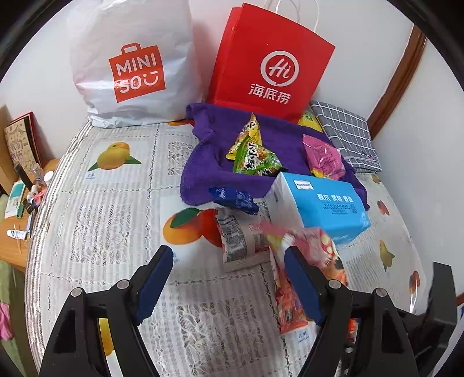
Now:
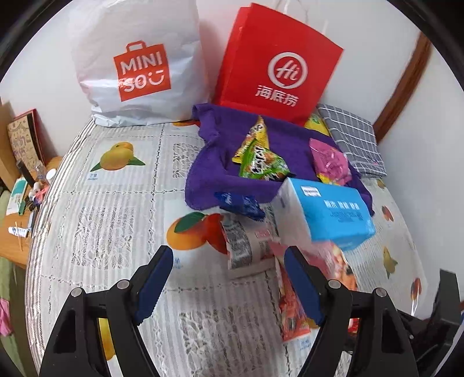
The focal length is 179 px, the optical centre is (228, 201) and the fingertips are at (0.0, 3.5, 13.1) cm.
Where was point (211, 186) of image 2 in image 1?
[205, 183]
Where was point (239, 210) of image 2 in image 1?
[233, 204]
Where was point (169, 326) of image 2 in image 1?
[166, 320]
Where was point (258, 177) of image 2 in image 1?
[252, 172]
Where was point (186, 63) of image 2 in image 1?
[180, 64]
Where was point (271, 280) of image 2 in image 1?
[267, 273]
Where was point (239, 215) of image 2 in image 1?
[233, 209]
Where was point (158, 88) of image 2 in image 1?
[153, 88]
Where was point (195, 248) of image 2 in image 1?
[191, 242]
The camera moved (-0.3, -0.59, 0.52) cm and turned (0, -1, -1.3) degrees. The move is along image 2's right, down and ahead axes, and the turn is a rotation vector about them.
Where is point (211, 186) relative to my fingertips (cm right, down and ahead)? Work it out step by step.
Match in image 1: (205, 183)
Lens distortion: small
With the camera's turn undone = (205, 183) rotated by (0, 1, 1.3) degrees = (209, 183)
Disparity in y = 183 - 186 = -3 px, too small to triangulate
Depth ≈ 20.1 cm
Right of the camera = (x - centre x) × depth / focal length = (211 - 228) × 20.1 / 179 = -1.9 cm
Down from the camera = (y - centre y) × depth / focal length = (186 - 201) × 20.1 / 179 = -1.7 cm
From the fingertips = (right, down, depth) - fingertips = (-1.9, -1.7, 20.1) - (0.0, 3.5, 13.1) = (-1.9, -5.2, 7.0) cm
Would closing now pinch that exact spot? no
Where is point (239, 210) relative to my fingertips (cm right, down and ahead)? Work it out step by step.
Match in image 1: (233, 204)
Lens distortion: small
With the camera's turn undone = (233, 204) rotated by (0, 1, 1.3) degrees = (236, 204)
Disparity in y = 204 - 210 = -6 px, too small to triangulate
Depth ≈ 18.3 cm
Right of the camera = (x - centre x) × depth / focal length = (239 - 228) × 18.3 / 179 = 1.1 cm
Down from the camera = (y - centre y) × depth / focal length = (210 - 201) × 18.3 / 179 = 0.9 cm
From the fingertips = (right, down, depth) - fingertips = (1.1, 0.9, 18.3) - (0.0, 3.5, 13.1) = (1.1, -2.6, 5.2) cm
Would closing now pinch that exact spot? no
